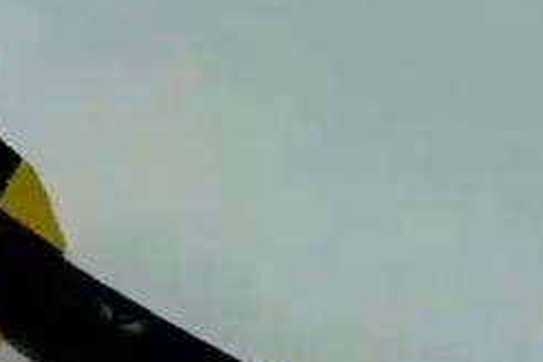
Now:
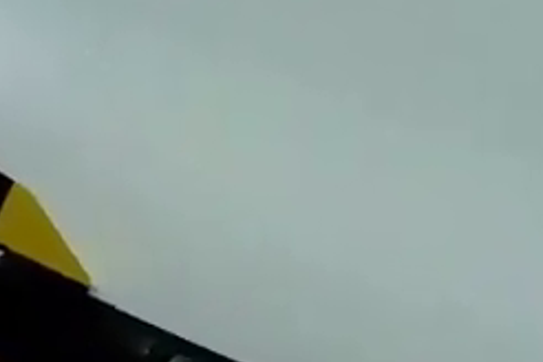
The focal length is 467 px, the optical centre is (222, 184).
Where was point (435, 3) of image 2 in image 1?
[386, 26]
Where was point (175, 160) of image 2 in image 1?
[141, 147]
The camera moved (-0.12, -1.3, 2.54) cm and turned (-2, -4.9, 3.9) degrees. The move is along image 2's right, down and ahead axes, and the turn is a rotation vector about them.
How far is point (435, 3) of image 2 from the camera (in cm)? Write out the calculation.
Match in image 1: (386, 26)
Lens distortion: too large to triangulate
Depth ~ 21.2 cm
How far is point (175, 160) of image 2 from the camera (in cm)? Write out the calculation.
Match in image 1: (141, 147)
Lens distortion: small
With the camera's turn undone = (141, 147) rotated by (2, 4.9, -3.9) degrees = (179, 135)
Shift in y = 135 - 160 = -25 px
Pixels from centre = 135 - 184 = -49 px
Depth = (focal length * move down - pixels from centre * move ahead) / shift = (467 * (-1.3) - (-49) * 2.54) / (-25) = (-607.1 - (-124.46)) / (-25) = -482.64 / (-25) = 19.3 cm
